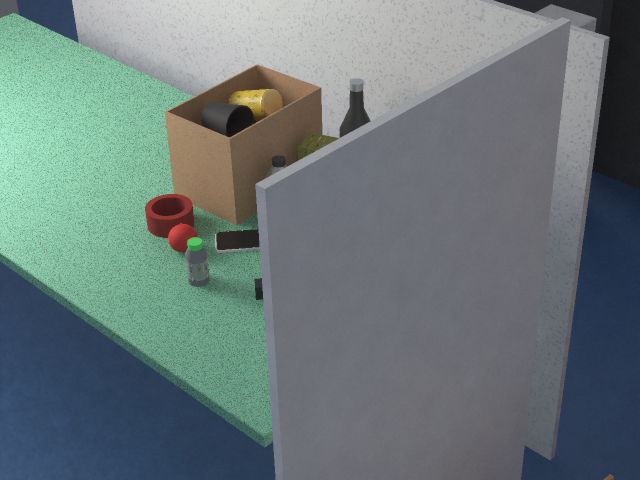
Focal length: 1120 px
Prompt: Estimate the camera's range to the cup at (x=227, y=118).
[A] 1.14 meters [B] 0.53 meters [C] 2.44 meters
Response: [C]

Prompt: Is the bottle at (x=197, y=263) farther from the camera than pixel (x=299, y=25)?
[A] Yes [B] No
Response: [B]

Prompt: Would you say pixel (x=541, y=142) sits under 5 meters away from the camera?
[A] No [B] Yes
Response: [B]

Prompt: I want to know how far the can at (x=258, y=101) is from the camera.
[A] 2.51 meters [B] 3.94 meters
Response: [A]

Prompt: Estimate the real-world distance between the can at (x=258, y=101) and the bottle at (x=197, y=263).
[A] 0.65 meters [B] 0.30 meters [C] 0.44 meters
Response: [C]

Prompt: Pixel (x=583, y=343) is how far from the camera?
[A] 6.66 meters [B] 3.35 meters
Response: [B]

